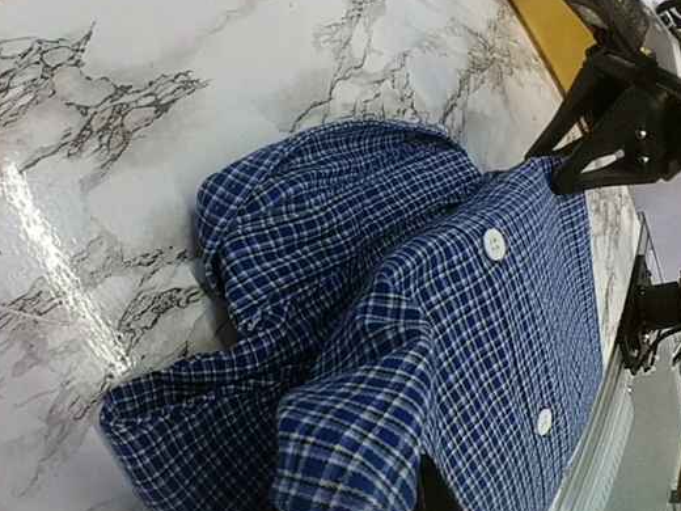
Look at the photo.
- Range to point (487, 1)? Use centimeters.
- Maybe 38.0 cm.
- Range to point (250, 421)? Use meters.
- Looks like 0.143 m.
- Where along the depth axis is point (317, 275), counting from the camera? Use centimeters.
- It's roughly 17.4 cm from the lens.
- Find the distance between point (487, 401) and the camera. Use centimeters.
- That's 15.0 cm.
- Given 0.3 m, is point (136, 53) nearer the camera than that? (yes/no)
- Yes
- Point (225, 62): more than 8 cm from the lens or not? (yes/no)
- Yes
